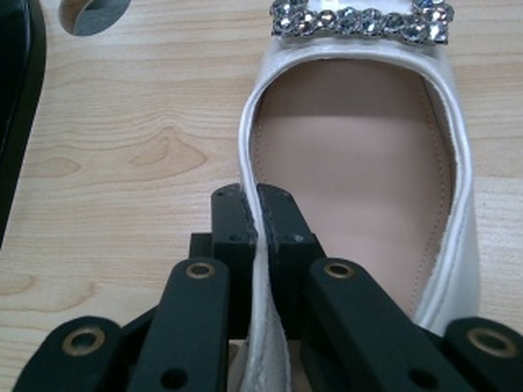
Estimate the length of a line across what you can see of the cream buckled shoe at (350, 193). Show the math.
True size ≈ 6.1 cm
Endpoints: (248, 195), (472, 192)
Size in pixels = √((472 - 248)² + (195 - 192)²) = 224 px
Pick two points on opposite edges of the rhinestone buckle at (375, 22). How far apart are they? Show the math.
True size ≈ 5.4 cm
Endpoints: (273, 22), (450, 22)
Size in pixels = 450 - 273 = 177 px
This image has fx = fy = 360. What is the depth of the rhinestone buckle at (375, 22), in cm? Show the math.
Depth = focal length × true size / size in pixels = 360 × 5.4 / 177 = 11.0 cm
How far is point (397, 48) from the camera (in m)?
0.114
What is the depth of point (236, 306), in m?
0.082
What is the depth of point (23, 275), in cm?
17.1
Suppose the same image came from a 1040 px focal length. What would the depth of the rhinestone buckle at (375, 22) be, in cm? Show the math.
Depth = focal length × true size / size in pixels = 1040 × 5.4 / 177 = 31.7 cm
